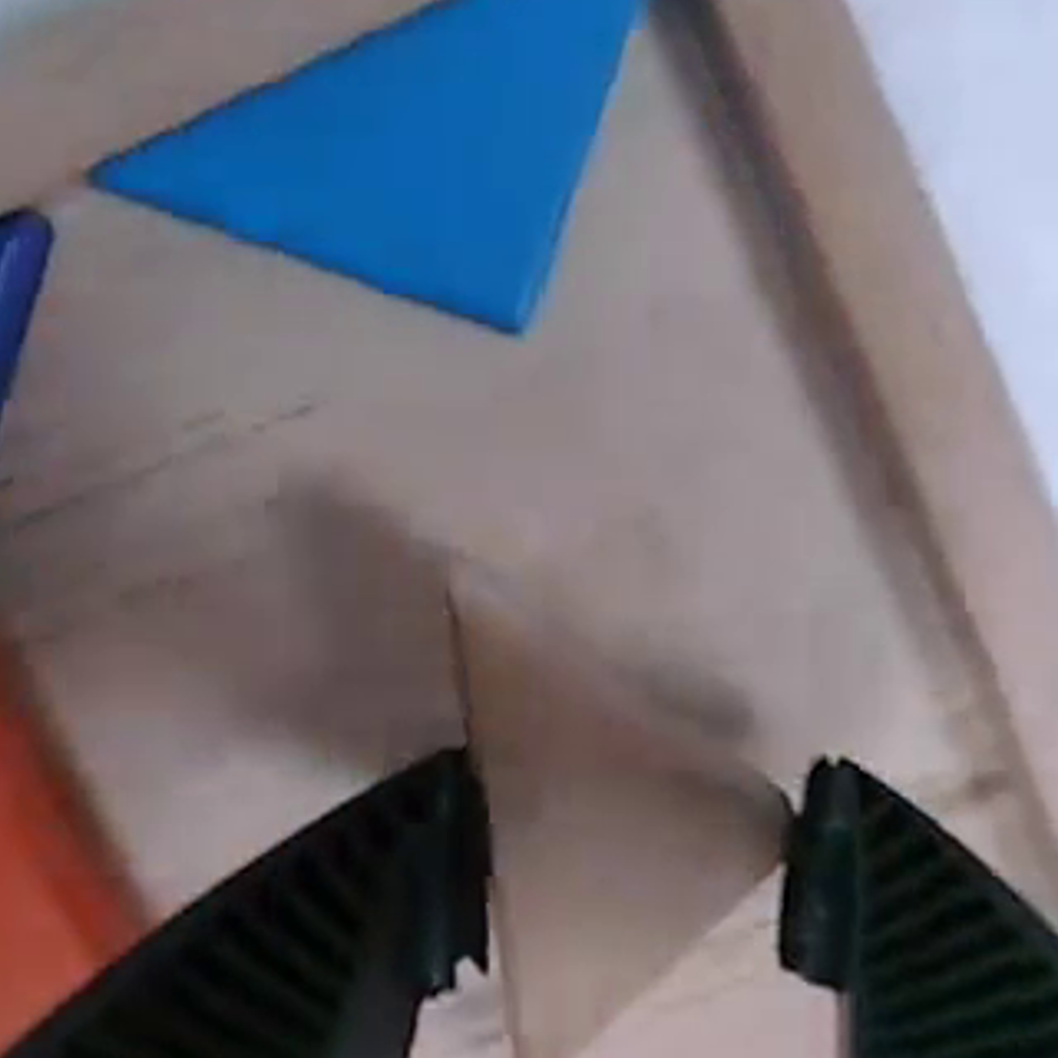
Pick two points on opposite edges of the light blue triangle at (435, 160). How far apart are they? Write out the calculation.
Real size ≈ 2.8 cm
Endpoints: (375, 35), (518, 333)
Size in the image = √((518 - 375)² + (333 - 35)²) = 331 px
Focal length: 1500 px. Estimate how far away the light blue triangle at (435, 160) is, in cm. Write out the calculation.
Depth = focal length · real size / size in the image = 1500 · 2.8 / 331 = 12.7 cm
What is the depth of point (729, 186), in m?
0.137
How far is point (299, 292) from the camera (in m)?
0.132
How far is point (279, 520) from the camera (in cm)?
13.7
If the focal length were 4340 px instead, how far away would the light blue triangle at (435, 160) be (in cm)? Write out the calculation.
Depth = focal length · real size / size in the image = 4340 · 2.8 / 331 = 36.7 cm
